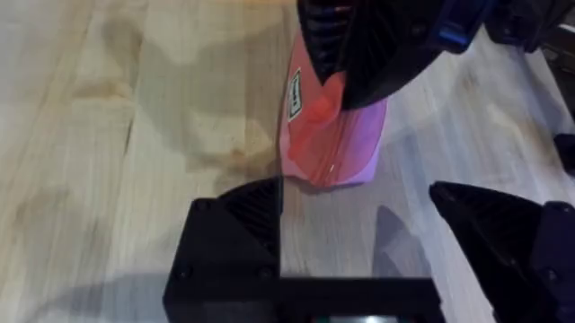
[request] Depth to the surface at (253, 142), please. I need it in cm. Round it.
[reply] 27 cm
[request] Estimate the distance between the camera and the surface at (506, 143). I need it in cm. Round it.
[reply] 33 cm
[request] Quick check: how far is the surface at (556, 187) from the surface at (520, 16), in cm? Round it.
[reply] 21 cm
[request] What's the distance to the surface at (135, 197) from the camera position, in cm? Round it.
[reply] 24 cm
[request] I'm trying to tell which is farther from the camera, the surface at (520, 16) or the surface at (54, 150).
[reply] The surface at (520, 16)
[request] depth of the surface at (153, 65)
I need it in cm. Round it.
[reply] 29 cm
